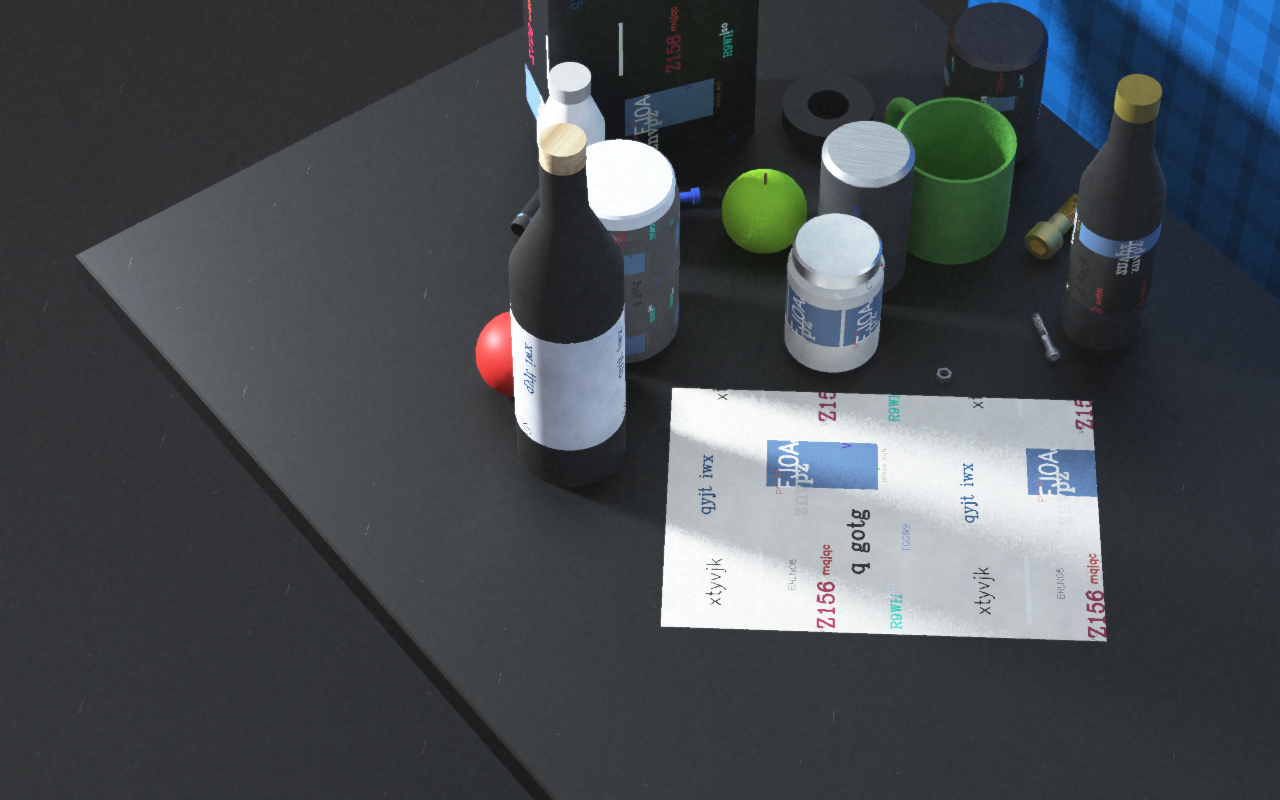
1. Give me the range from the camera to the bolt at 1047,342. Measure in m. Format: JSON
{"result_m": 2.27}
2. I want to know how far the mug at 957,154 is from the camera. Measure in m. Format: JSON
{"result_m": 2.36}
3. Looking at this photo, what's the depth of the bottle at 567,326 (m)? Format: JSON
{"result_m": 2.07}
